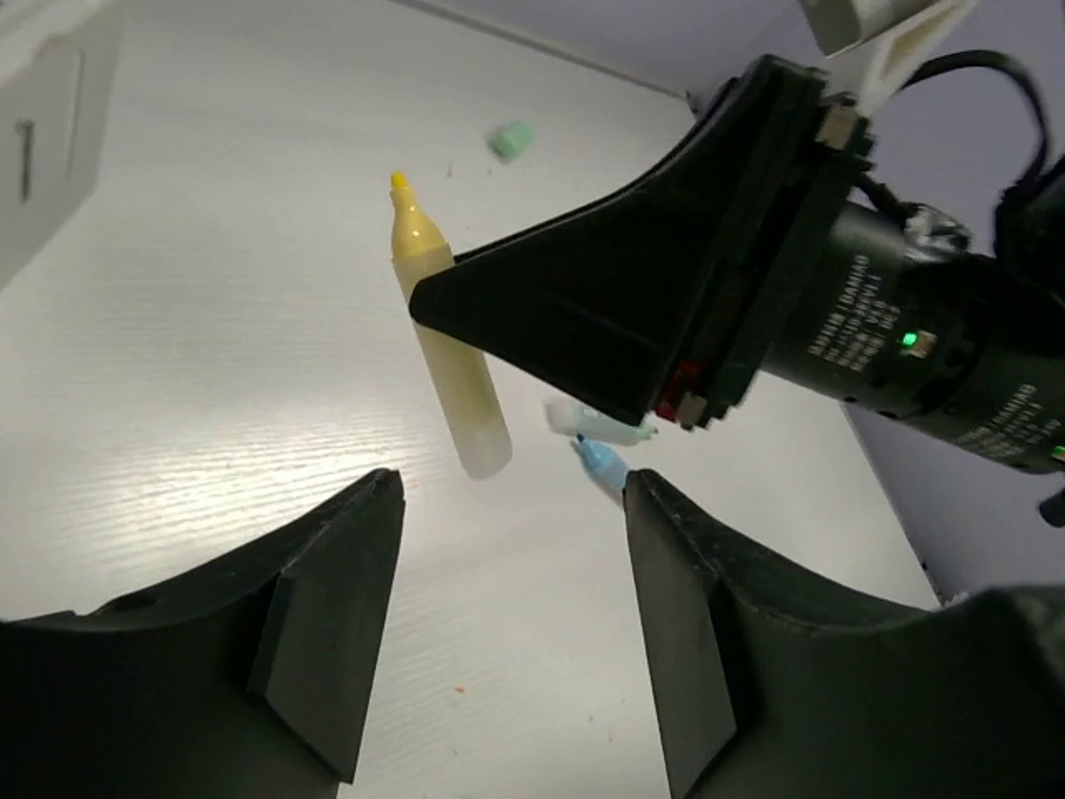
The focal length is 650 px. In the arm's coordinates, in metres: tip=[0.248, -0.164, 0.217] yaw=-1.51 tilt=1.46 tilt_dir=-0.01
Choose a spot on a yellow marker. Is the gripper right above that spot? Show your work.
Yellow marker: at (460, 375)
Spot straight below the gripper: (261, 644)
Offset right in the image ~ 0.004 m
Offset up in the image ~ 0.054 m
Image right, in the arm's axes = (cos(yaw), sin(yaw)) = (cos(-1.51), sin(-1.51)) = (0.061, -0.998)
Image up, in the arm's axes = (-sin(yaw), cos(yaw)) = (0.998, 0.061)
Move = offset right * image right + offset up * image up = 0.004 * (0.061, -0.998) + 0.054 * (0.998, 0.061) = (0.054, -0.001) m
Goal = tip + move = (0.248, -0.164) + (0.054, -0.001) = (0.302, -0.165) m
Distance to move = sqrt(0.054**2 + (-0.001)**2) = 0.054 m
Lined up (within 0.02 m)? 0.054 >= 0.02, so no
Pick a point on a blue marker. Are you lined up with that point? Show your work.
Blue marker: at (604, 465)
Spot straight below the gripper: (261, 644)
Offset right in the image ~ 0.206 m
Offset up in the image ~ 0.147 m
Image right, in the arm's axes = (cos(yaw), sin(yaw)) = (cos(-1.51), sin(-1.51)) = (0.061, -0.998)
Image up, in the arm's axes = (-sin(yaw), cos(yaw)) = (0.998, 0.061)
Move = offset right * image right + offset up * image up = 0.206 * (0.061, -0.998) + 0.147 * (0.998, 0.061) = (0.159, -0.197) m
Goal = tip + move = (0.248, -0.164) + (0.159, -0.197) = (0.407, -0.361) m
Distance to move = sqrt(0.159**2 + (-0.197)**2) = 0.253 m
Lined up (within 0.02 m)? 0.253 >= 0.02, so no
